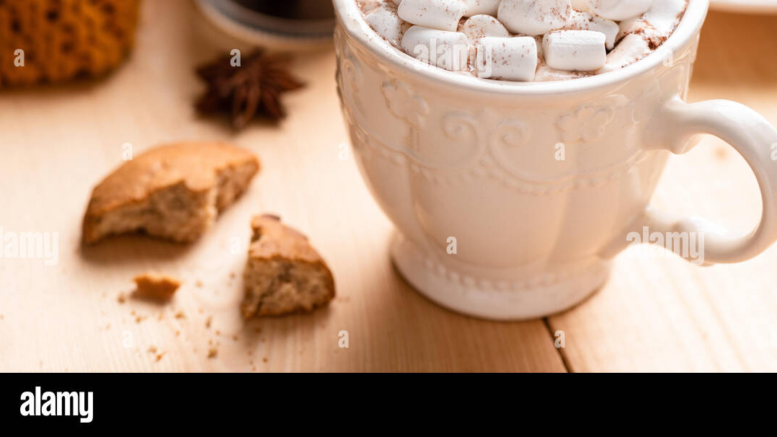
Operator: Actual length of the broken cookie piece seen at (170,190), please.
Robot: 5.1 centimetres
Operator: The star anise pod — real length?
Robot: 3.4 centimetres
Operator: What distance separates the broken cookie piece seen at (170,190) from the white ceramic mug seen at (537,158)?
Robot: 11.5 centimetres
Operator: How much distance separates the camera from the star anise pod?
Robot: 47.7 centimetres
